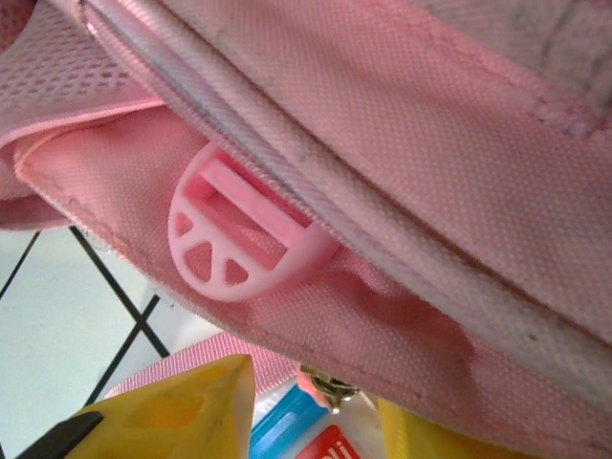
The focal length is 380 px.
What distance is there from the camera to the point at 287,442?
0.356ft

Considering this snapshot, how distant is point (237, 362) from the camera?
0.083 meters

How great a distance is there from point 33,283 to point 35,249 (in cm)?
1.9

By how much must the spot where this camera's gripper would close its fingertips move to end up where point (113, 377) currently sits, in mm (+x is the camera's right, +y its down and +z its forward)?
(-80, 24, 58)

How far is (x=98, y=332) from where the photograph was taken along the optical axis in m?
0.162

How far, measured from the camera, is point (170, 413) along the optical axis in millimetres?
72

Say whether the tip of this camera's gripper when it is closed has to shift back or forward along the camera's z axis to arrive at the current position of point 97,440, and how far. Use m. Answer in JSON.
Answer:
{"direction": "back", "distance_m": 0.036}

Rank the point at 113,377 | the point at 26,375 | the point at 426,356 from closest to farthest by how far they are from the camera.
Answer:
the point at 426,356, the point at 113,377, the point at 26,375

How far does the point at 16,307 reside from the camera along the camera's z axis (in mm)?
197

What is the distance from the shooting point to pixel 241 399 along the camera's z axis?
3.10 inches

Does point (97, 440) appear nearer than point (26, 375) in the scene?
Yes

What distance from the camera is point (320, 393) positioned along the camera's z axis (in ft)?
0.340

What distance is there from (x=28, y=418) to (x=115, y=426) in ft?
0.514

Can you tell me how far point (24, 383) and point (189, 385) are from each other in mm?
159

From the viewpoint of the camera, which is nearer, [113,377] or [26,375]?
[113,377]

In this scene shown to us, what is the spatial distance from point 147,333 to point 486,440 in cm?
12.8

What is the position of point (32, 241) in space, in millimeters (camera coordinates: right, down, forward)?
(-148, 4, 203)

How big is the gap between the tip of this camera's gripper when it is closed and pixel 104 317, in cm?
11.2

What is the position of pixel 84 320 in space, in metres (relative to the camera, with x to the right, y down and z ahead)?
(-0.099, 0.039, 0.168)

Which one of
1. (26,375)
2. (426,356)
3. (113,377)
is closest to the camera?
(426,356)

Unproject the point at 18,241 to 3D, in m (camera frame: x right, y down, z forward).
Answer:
(-0.162, 0.004, 0.211)

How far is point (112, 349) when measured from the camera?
0.155 m

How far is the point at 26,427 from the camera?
170 millimetres

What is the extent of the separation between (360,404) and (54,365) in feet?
0.484

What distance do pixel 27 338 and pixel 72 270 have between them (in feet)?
0.142
